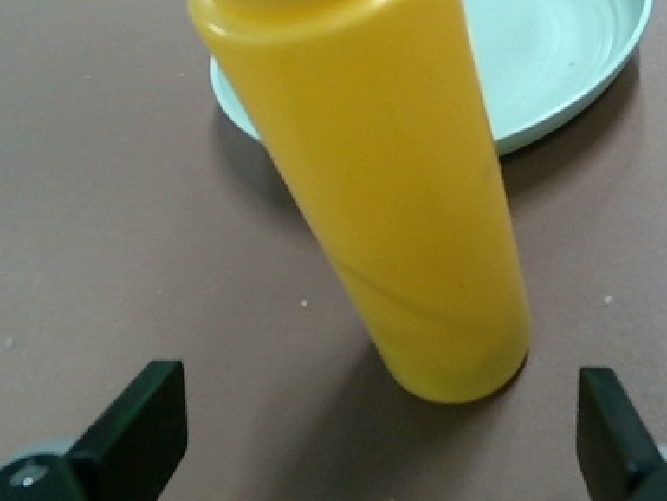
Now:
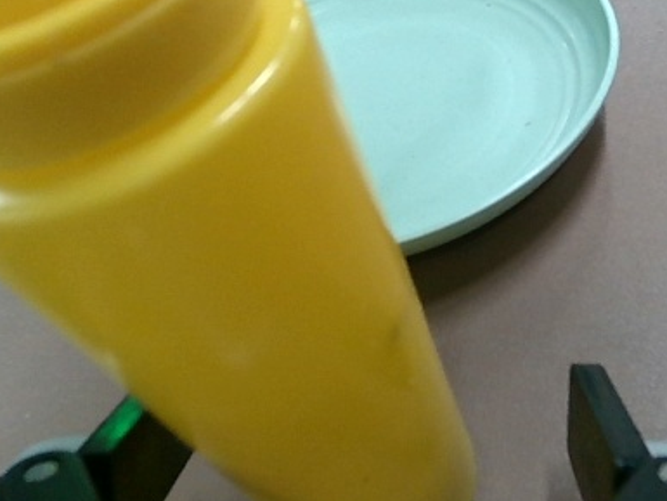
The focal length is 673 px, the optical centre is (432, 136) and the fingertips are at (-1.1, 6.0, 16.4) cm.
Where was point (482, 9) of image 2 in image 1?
out of view
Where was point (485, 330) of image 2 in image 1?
[537, 226]
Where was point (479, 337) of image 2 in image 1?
[532, 230]
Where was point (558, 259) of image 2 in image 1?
[600, 170]
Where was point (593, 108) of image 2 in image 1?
[629, 48]
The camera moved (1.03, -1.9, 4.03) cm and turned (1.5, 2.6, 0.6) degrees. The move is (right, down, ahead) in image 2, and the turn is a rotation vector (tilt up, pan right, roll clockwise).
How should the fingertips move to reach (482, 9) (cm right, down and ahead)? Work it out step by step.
Same point in image 1: out of view, so can't triangulate
Depth by eye ≈ 30.4 cm
Right of the camera = (x − centre x) × depth / focal length = (482 − 432) × 30.4 / 673 = 2.3 cm
Down from the camera = (y − centre y) × depth / focal length = (9 − 136) × 30.4 / 673 = -5.7 cm
Offset = (right, down, depth) − fingertips = (2.3, -5.7, 30.4) − (-1.1, 6.0, 16.4) = (3.4, -11.7, 14.0) cm
Between the fingers? no
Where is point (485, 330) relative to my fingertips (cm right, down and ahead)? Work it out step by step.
Same point in image 1: (537, 226)
Lens distortion: small
Without the rotation = (537, 226) rotated by (-1.5, -2.6, -0.6) degrees = (507, 242)
Parallax in y = 242 − 330 = -88 px
Pixels from centre = 242 − 136 = 106 px
Depth = (focal length × move down − pixels from centre × move ahead) / parallax = (673 × (-1.9) − 106 × 4.03) / (-88) = (-1278.7 − 427.18) / (-88) = -1705.88 / (-88) = 19.4 cm
Right of the camera = (x − centre x) × depth / focal length = (485 − 432) × 19.4 / 673 = 1.5 cm
Down from the camera = (y − centre y) × depth / focal length = (330 − 136) × 19.4 / 673 = 5.6 cm
Offset = (right, down, depth) − fingertips = (1.5, 5.6, 19.4) − (-1.1, 6.0, 16.4) = (2.6, -0.4, 3.0) cm
Between the fingers? no
